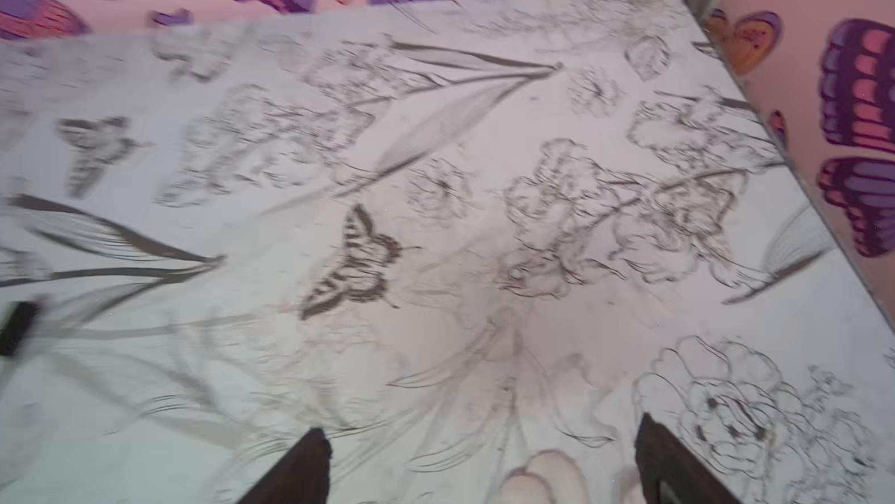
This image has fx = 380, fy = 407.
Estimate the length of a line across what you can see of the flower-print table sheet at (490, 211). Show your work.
Real size ≈ 42.9 cm
Opposite edges: (490, 1), (490, 491)
Size in pixels = 491 − 1 = 490 px
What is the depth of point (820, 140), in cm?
34.9
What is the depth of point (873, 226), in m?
0.31
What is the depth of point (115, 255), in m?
0.28
